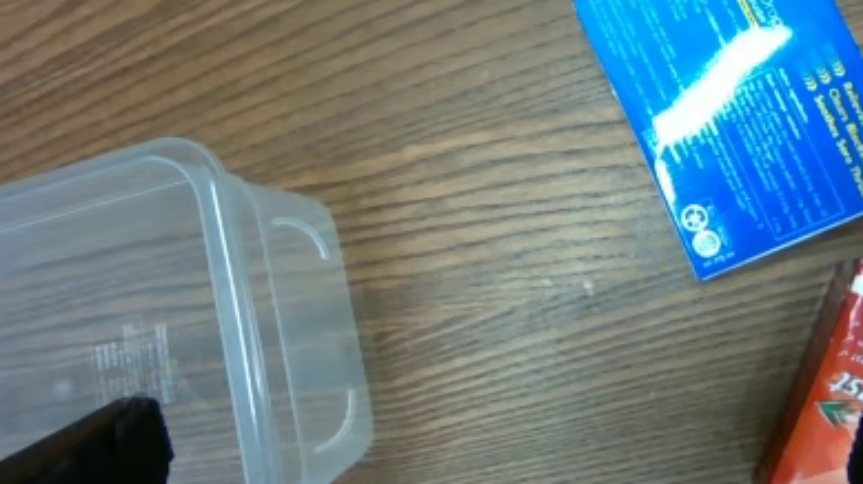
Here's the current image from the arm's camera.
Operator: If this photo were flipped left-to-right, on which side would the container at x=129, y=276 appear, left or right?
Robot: Right.
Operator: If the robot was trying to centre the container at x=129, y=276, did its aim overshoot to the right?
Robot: Yes.
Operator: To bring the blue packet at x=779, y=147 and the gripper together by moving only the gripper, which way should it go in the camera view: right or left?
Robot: Right.
